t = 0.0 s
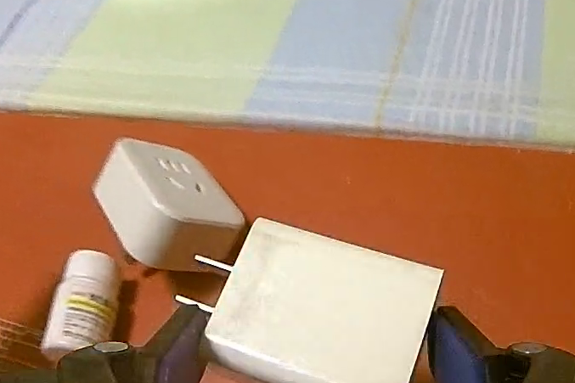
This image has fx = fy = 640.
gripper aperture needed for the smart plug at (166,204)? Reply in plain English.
Looks like 2.4 in.

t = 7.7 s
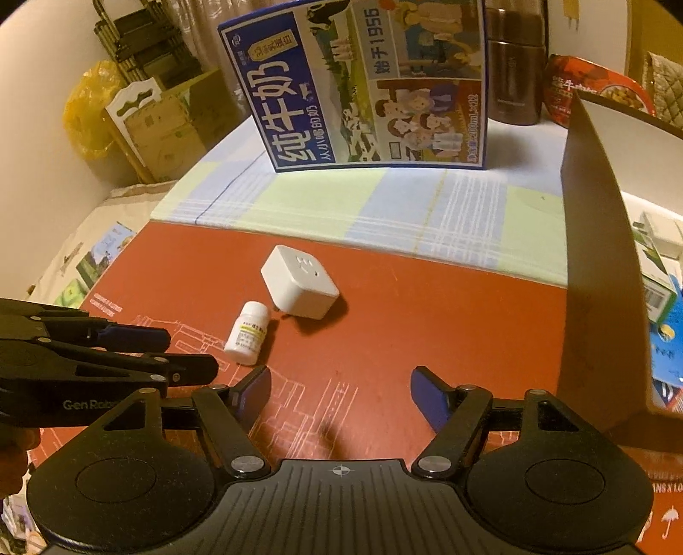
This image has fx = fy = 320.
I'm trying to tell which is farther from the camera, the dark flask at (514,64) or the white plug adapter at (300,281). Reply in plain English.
The dark flask, it's more distant.

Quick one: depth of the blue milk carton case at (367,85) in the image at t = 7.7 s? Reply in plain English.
11.2 in, roughly.

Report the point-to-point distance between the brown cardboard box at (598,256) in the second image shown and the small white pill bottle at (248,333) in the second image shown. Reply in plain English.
Straight line: 10.0 in.

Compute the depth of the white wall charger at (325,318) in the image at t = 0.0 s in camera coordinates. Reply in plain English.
The depth is 5.1 in.

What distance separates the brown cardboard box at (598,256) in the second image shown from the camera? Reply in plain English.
It's 6.1 in away.

